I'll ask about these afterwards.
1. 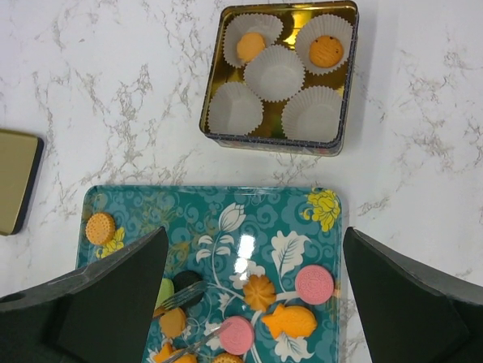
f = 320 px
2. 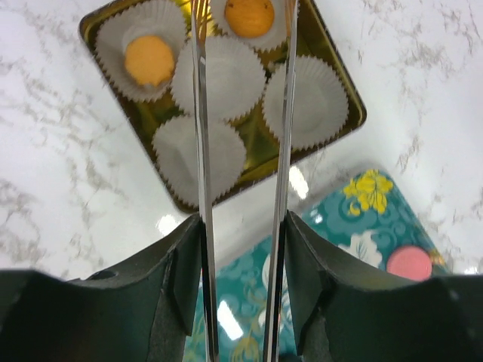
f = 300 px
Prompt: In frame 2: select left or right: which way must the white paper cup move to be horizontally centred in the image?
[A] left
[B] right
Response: B

